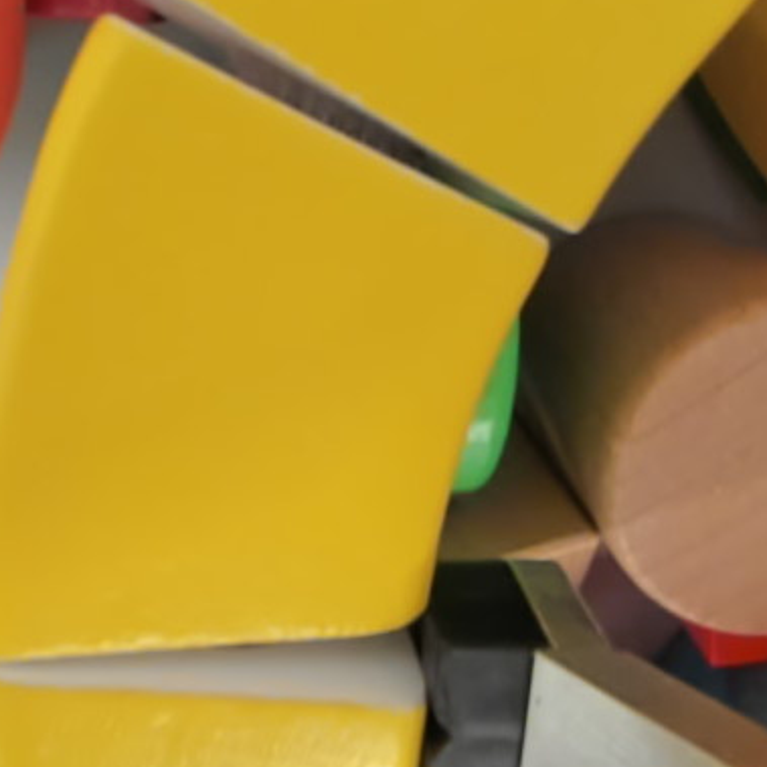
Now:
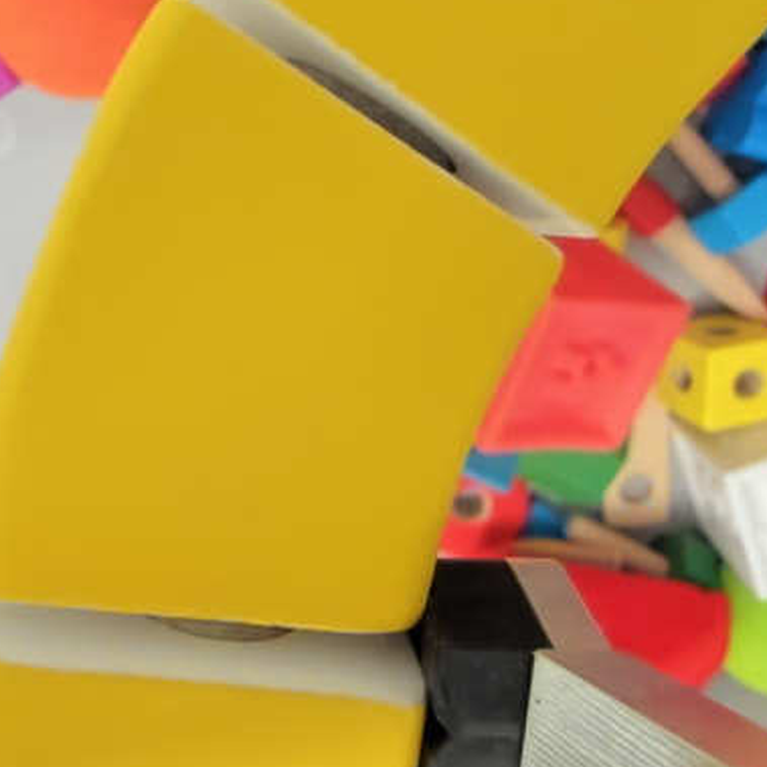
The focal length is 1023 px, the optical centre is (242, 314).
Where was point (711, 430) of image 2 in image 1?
out of view
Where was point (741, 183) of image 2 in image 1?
out of view
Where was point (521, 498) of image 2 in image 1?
out of view
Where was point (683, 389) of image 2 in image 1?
out of view
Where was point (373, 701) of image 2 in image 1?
moved
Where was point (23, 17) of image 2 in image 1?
out of view
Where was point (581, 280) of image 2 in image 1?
out of view
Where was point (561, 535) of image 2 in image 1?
out of view
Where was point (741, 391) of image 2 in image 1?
out of view
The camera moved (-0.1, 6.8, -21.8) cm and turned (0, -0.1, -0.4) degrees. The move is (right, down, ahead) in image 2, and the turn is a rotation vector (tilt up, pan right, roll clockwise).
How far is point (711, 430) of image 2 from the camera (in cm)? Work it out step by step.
Match in image 1: out of view, so can't triangulate
Estimated depth ≈ 38.4 cm
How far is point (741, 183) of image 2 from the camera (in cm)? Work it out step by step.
Match in image 1: out of view, so can't triangulate
Estimated depth ≈ 36.4 cm
